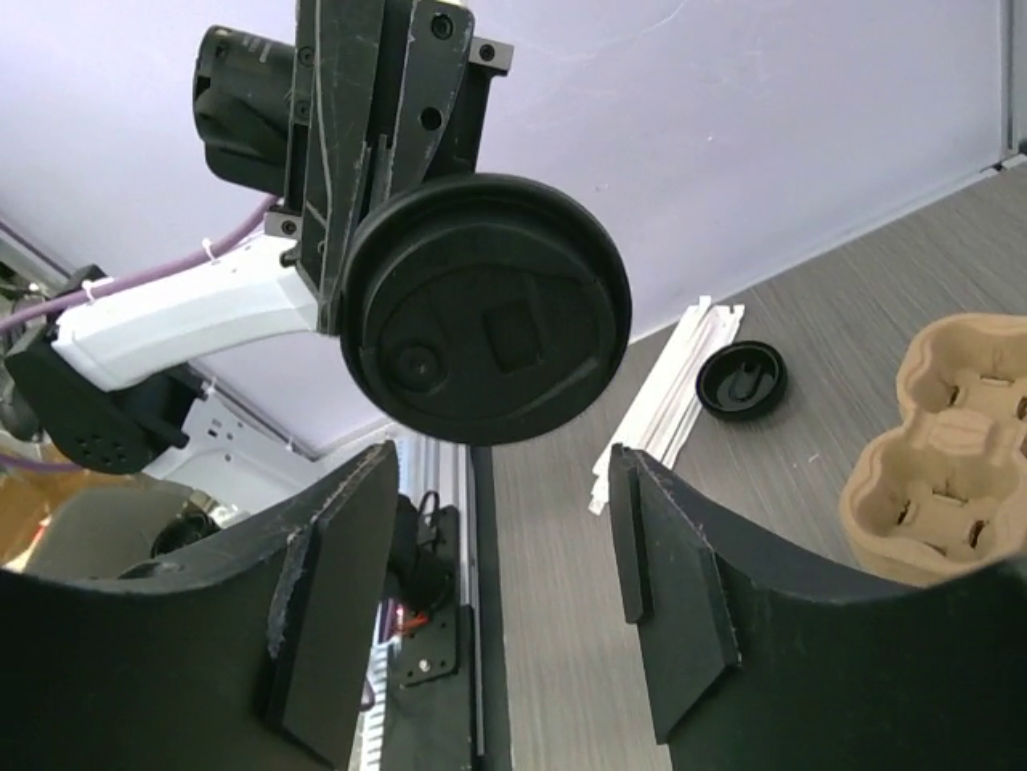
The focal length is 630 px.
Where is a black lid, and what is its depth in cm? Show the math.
Location: (743, 381)
Opposite edges: (697, 380), (787, 380)
Apparent span = 787 - 697 = 90 px
Actual span ≈ 8.8 cm
Distance = focal length × actual span / apparent span = 630 × 8.8 / 90 = 61.6 cm
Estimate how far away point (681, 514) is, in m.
0.100
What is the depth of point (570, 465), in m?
0.712
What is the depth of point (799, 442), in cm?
58.3
